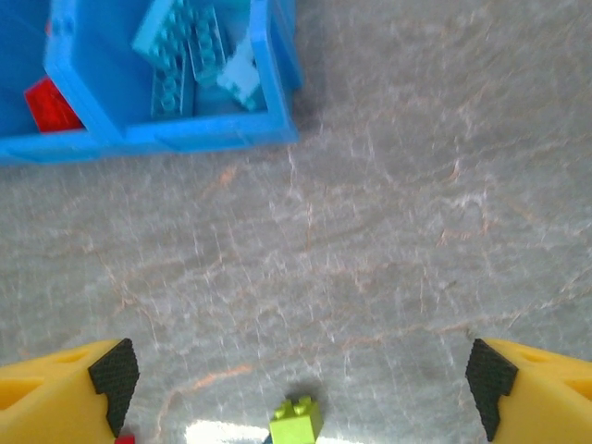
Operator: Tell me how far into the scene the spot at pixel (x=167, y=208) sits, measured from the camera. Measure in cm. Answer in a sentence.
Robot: Measured from the camera, the spot at pixel (x=167, y=208) is 34.0 centimetres away.
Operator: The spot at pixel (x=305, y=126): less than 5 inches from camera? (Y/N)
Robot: N.
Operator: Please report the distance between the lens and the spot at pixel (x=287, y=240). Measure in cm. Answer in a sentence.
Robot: From the viewpoint of this photo, the spot at pixel (x=287, y=240) is 30.9 centimetres away.
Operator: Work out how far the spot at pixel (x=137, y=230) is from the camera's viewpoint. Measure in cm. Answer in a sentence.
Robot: From the viewpoint of this photo, the spot at pixel (x=137, y=230) is 34.4 centimetres away.
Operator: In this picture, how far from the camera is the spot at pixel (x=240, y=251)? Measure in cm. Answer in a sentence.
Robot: From where the picture was taken, the spot at pixel (x=240, y=251) is about 31.8 centimetres away.
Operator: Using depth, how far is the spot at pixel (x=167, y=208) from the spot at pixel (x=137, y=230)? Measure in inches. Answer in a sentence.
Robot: A straight line from the spot at pixel (x=167, y=208) to the spot at pixel (x=137, y=230) would be 1.5 inches long.
